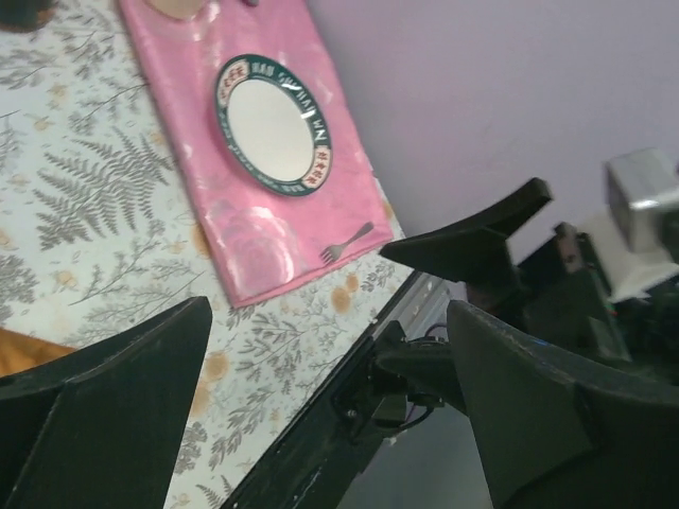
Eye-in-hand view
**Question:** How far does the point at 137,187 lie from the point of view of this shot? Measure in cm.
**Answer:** 42.4cm

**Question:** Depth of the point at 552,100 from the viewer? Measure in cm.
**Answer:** 58.9cm

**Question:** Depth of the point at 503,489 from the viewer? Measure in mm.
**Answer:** 102mm

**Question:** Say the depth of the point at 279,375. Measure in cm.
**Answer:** 50.3cm

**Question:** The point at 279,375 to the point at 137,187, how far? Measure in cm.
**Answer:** 26.7cm

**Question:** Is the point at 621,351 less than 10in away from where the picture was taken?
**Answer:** Yes

